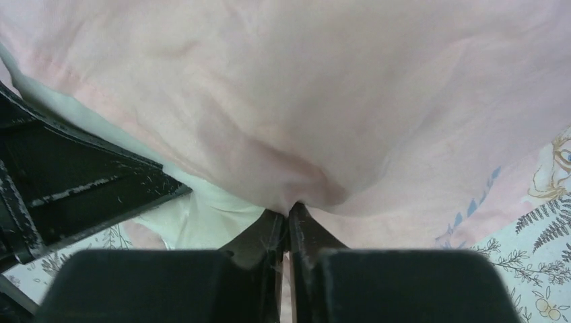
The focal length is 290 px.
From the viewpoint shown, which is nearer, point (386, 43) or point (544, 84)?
point (386, 43)

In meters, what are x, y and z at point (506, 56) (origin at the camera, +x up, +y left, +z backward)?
(0.071, -0.143, -0.188)

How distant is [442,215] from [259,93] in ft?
0.534

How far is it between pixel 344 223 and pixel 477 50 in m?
0.145

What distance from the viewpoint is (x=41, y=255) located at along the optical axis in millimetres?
129

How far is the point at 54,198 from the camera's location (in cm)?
13.7

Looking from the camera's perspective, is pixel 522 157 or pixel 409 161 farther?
pixel 522 157

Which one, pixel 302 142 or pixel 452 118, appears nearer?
pixel 302 142

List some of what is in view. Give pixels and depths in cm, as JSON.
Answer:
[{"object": "pillowcase", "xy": [303, 101], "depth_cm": 16.7}, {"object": "pillow", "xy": [203, 215], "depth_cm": 18.2}]

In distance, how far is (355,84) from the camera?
172 mm

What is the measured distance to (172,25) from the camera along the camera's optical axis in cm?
15.3

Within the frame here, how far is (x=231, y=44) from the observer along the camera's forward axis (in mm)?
157

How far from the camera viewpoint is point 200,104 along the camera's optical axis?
0.156 m

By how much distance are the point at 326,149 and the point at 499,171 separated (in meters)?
0.144

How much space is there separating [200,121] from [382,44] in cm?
11.4

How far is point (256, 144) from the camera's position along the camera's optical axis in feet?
0.534

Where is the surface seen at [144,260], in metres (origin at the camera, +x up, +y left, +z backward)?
(-0.011, 0.016, -0.033)

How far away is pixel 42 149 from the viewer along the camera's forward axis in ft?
0.459
